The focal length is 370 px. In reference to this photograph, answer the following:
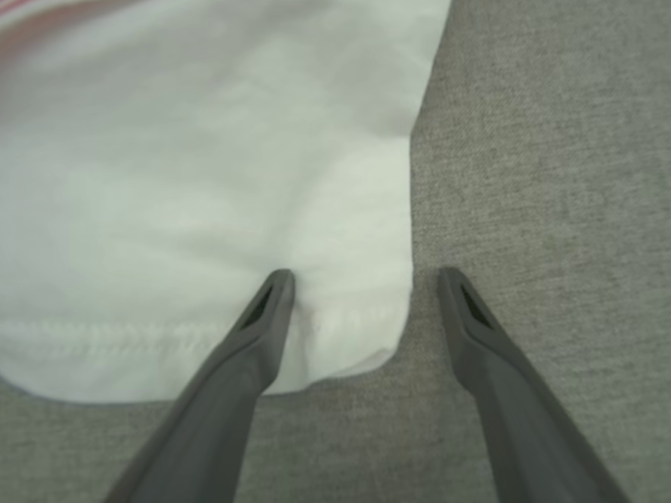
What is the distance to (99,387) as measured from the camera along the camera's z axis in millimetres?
93

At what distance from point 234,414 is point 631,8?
158 millimetres

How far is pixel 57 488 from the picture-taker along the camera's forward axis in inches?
3.53

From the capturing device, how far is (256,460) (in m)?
0.087

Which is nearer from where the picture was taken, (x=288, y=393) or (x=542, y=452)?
(x=542, y=452)

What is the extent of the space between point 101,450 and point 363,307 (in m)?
0.072

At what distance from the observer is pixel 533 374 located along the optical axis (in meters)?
0.071

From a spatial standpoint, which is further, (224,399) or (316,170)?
(316,170)

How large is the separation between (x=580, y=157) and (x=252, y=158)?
8.9 cm

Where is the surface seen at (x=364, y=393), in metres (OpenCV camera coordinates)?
(0.007, 0.034, 0.088)

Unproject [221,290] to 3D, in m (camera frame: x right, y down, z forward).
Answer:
(-0.030, 0.010, 0.098)

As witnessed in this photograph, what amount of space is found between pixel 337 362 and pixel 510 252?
5.1cm

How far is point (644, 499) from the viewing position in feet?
0.254

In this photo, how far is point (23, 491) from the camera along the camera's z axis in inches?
3.55

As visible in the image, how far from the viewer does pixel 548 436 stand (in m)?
0.061

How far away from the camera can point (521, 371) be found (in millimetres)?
71

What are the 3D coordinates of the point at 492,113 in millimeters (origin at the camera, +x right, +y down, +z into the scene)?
(44, -39, 101)

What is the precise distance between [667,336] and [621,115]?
0.060 meters

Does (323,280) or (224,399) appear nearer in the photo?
(224,399)

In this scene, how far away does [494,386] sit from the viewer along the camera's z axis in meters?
0.071

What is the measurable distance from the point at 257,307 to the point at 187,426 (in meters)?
0.031
